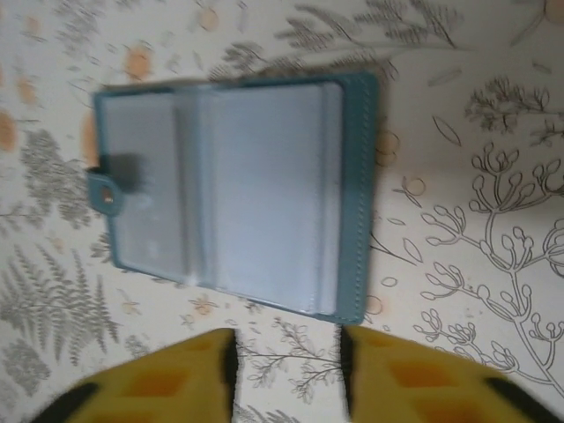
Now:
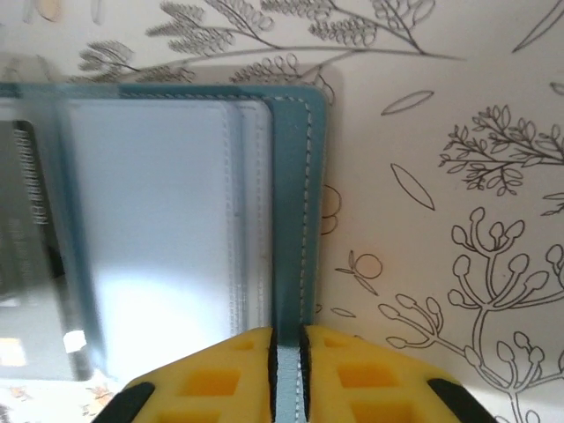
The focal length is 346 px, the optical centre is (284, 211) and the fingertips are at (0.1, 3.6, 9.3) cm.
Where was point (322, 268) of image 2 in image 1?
[383, 189]
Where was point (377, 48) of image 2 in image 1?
[427, 45]
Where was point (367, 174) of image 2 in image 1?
[417, 124]
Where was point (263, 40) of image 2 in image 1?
[354, 41]
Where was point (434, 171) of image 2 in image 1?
[461, 120]
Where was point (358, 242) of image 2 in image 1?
[409, 170]
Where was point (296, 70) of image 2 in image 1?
[374, 58]
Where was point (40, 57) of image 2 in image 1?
[195, 53]
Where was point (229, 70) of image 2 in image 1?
[330, 59]
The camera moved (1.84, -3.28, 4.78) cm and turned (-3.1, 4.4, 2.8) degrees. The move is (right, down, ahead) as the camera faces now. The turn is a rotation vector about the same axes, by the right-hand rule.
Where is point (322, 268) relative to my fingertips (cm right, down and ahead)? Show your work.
In image 1: (383, 189)
Lens distortion: small
Without the rotation = (383, 189) rotated by (3.1, -4.4, -2.8) degrees = (354, 167)
Disparity in y = 167 - 268 = -101 px
Pixels from centre = 167 - 211 = -44 px
Depth = (focal length * move down - pixels from centre * move ahead) / disparity = (346 * (-3.28) - (-44) * 4.78) / (-101) = (-1134.88 - (-210.32)) / (-101) = -924.56 / (-101) = 9.2 cm
Right of the camera = (x - centre x) * depth / focal length = (322 - 284) * 9.2 / 346 = 1.0 cm
Down from the camera = (y - centre y) * depth / focal length = (268 - 211) * 9.2 / 346 = 1.5 cm
From the fingertips = (right, down, depth) - fingertips = (1.0, 1.5, 9.2) - (0.1, 3.6, 9.3) = (0.9, -2.1, -0.1) cm
If I closed now, would that point be between the fingertips? no
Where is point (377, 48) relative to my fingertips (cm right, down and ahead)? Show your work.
In image 1: (427, 45)
Lens distortion: small
Without the rotation = (427, 45) rotated by (3.1, -4.4, -2.8) degrees = (392, 20)
Disparity in y = 20 - 48 = -28 px
Pixels from centre = 20 - 211 = -191 px
Depth = (focal length * move down - pixels from centre * move ahead) / disparity = (346 * (-3.28) - (-191) * 4.78) / (-28) = (-1134.88 - (-912.98)) / (-28) = -221.9 / (-28) = 7.9 cm
Right of the camera = (x - centre x) * depth / focal length = (377 - 284) * 7.9 / 346 = 2.1 cm
Down from the camera = (y - centre y) * depth / focal length = (48 - 211) * 7.9 / 346 = -3.7 cm
From the fingertips = (right, down, depth) - fingertips = (2.1, -3.7, 7.9) - (0.1, 3.6, 9.3) = (2.0, -7.3, -1.4) cm
If I closed now, would that point be between the fingertips? no
